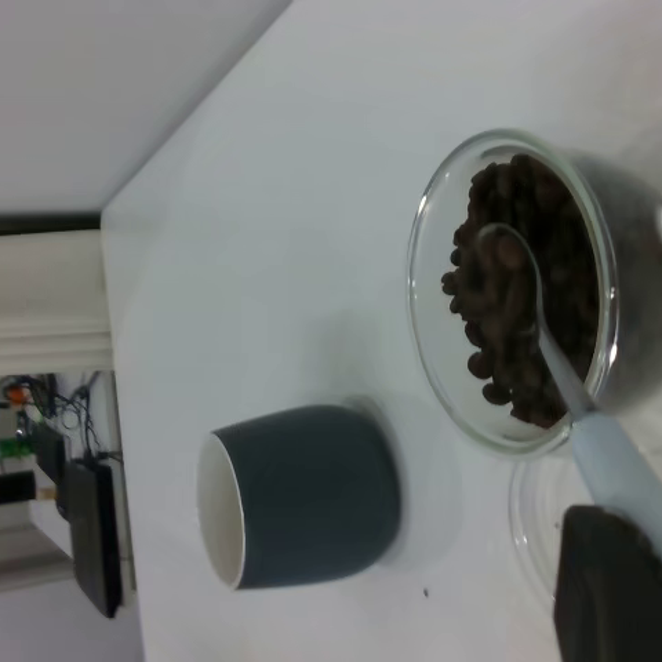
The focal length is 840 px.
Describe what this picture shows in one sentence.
A spoon is dipping into a clear glass bowl of small dark brown pieces on a white tabletop, with a dark grey cup lying nearby.

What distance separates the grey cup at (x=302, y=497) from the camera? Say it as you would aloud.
three hundred ninety-eight millimetres

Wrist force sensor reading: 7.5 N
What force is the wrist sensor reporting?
The wrist sensor is reporting a force of 7.5 N.

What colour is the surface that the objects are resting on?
White

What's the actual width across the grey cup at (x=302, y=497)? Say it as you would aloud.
one hundred eleven millimetres

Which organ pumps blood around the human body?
The heart pumps blood around the human body.

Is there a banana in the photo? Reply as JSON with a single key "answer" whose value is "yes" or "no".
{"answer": "no"}

